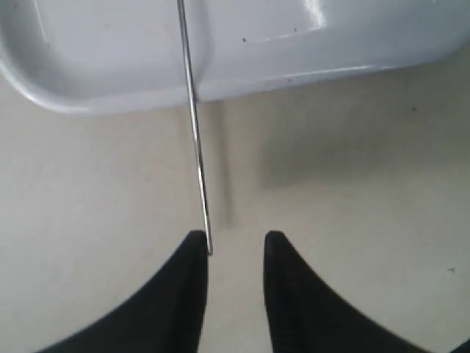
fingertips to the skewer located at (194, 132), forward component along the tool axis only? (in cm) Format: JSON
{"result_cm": 4.5}
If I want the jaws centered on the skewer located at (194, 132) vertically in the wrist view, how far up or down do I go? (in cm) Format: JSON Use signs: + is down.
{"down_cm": -2.9}
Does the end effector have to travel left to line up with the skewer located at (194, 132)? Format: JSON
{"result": true}
